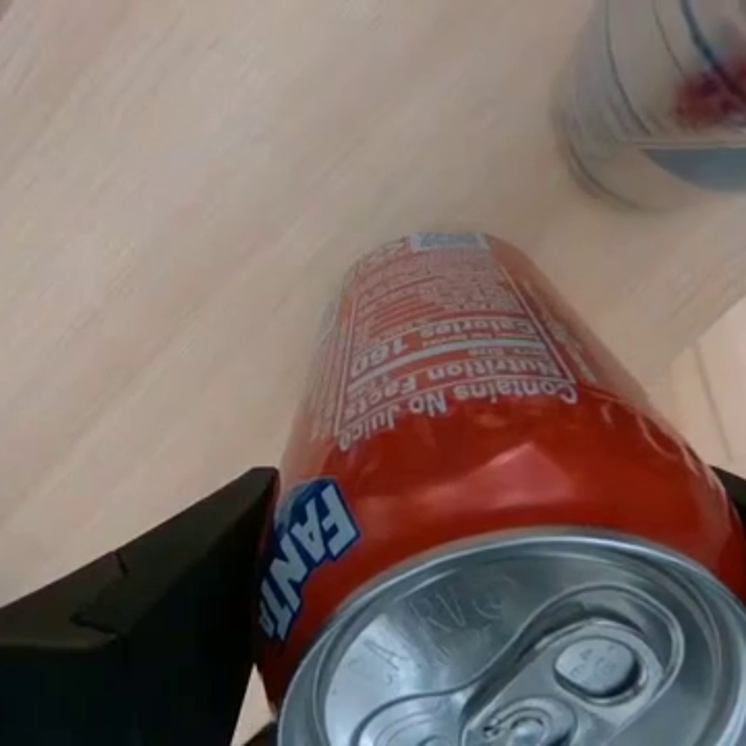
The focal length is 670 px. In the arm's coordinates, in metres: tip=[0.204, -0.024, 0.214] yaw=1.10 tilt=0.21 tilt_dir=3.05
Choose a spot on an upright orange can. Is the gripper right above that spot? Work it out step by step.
Upright orange can: at (488, 456)
Where the gripper would land: (494, 491)
Error right in the image ≈ -0.001 m
Error up in the image ≈ 0.016 m
Image right, in the arm's axes = (cos(yaw), sin(yaw)) = (cos(1.10), sin(1.10)) = (0.454, 0.891)
Image up, in the arm's axes = (-sin(yaw), cos(yaw)) = (-0.891, 0.454)
Move = error right * image right + error up * image up = -0.001 * (0.454, 0.891) + 0.016 * (-0.891, 0.454) = (-0.015, 0.006) m
New position = tip + move = (0.204, -0.024) + (-0.015, 0.006) = (0.189, -0.018) m
Distance to move = sqrt((-0.015)^2 + 0.006^2) = 0.016 m
Lined up (within 0.02 m)? 0.016 < 0.02, so yes
